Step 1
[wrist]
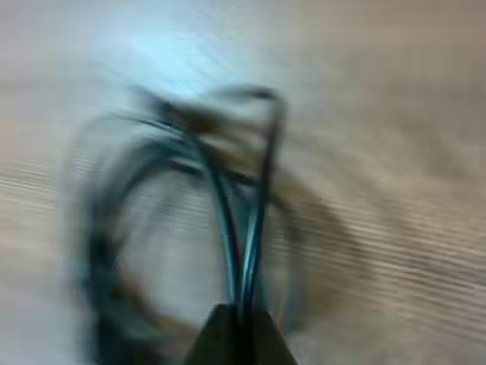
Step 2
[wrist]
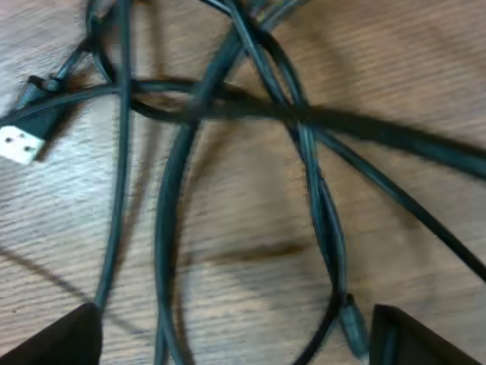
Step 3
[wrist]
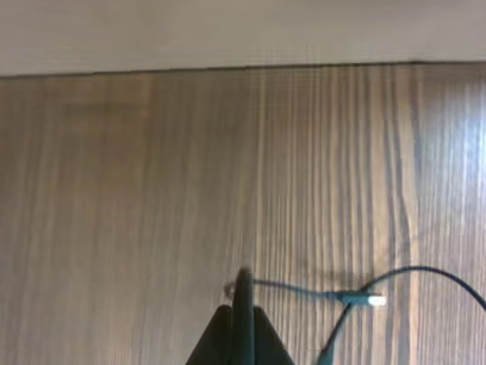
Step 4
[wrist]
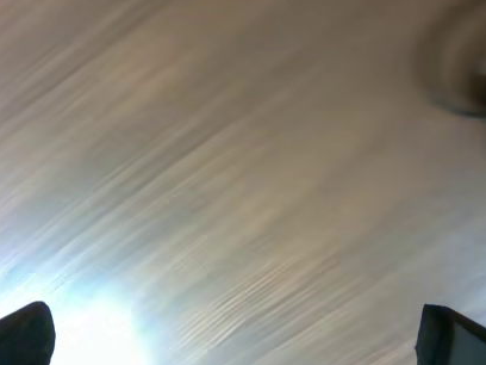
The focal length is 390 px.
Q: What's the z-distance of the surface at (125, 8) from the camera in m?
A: 0.335
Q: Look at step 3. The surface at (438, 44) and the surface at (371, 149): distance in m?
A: 0.102
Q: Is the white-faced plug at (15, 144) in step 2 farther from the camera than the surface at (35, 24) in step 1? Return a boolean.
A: False
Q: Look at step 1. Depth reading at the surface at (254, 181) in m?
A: 0.157
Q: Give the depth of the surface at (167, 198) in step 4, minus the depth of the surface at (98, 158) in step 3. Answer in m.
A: -0.087
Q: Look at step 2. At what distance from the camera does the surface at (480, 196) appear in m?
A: 0.112
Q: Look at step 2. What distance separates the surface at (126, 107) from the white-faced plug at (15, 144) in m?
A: 0.041
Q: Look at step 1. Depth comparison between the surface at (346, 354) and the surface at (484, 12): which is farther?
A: surface at (346, 354)
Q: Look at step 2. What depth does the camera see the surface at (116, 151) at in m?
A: 0.127
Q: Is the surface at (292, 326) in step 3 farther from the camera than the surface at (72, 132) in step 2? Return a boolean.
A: True
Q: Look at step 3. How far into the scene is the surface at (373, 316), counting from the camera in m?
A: 0.347
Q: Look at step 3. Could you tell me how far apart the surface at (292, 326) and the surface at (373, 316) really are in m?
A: 0.074
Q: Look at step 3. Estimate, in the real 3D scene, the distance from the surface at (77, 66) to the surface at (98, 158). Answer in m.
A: 0.097
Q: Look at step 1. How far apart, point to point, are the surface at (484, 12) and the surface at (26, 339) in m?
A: 0.270
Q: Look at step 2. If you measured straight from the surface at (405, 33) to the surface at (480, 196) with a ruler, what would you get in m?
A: 0.051
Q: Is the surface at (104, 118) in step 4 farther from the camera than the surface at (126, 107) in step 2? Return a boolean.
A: True
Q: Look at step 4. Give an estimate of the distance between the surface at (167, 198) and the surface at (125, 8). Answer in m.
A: 0.170
